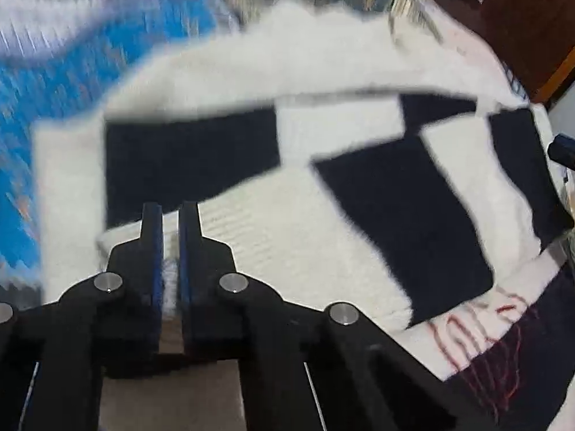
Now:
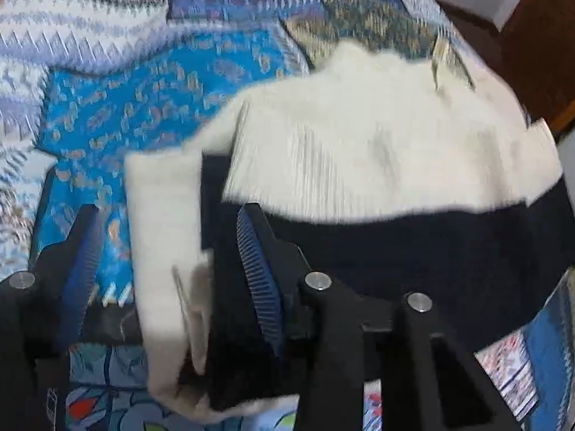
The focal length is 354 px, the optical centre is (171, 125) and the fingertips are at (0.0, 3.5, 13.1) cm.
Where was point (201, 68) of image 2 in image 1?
[129, 41]
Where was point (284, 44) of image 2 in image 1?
[217, 9]
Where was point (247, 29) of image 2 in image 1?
[182, 0]
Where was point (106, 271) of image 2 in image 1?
[15, 250]
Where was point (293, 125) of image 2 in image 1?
[212, 85]
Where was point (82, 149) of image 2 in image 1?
[14, 133]
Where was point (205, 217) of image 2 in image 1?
[109, 186]
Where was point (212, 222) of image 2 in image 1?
[119, 193]
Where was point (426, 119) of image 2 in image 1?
[376, 70]
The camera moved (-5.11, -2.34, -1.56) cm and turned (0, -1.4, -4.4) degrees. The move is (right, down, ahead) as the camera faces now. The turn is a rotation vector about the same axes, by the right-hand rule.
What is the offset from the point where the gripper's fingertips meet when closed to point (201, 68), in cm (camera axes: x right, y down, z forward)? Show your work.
Same point in image 1: (129, 41)
Lens distortion: small
With the camera's turn undone = (129, 41) rotated by (0, 1.4, 4.4) degrees = (144, 39)
Parallax in x = 144 - 201 = -57 px
Pixels from centre = 144 - 171 = -27 px
Depth = (focal length * move right - pixels from centre * move ahead) / parallax = (354 * (-5.11) - (-27) * (-1.56)) / (-57) = (-1808.94 - 42.12) / (-57) = -1851.06 / (-57) = 32.5 cm
Right of the camera = (x - centre x) * depth / focal length = (201 - 171) * 32.5 / 354 = 2.8 cm
Down from the camera = (y - centre y) * depth / focal length = (68 - 125) * 32.5 / 354 = -5.2 cm
Offset = (right, down, depth) - fingertips = (2.8, -5.2, 32.5) - (0.0, 3.5, 13.1) = (2.8, -8.7, 19.4) cm
Between the fingers? no
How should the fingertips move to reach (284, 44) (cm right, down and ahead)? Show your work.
Same point in image 1: (217, 9)
Lens distortion: too large to triangulate
Estimated depth: about 32.1 cm
Right of the camera: about 10.8 cm
Down from the camera: about -7.8 cm
Offset = (right, down, depth) - fingertips = (10.8, -7.8, 32.1) - (0.0, 3.5, 13.1) = (10.8, -11.3, 19.0) cm
Between the fingers? no
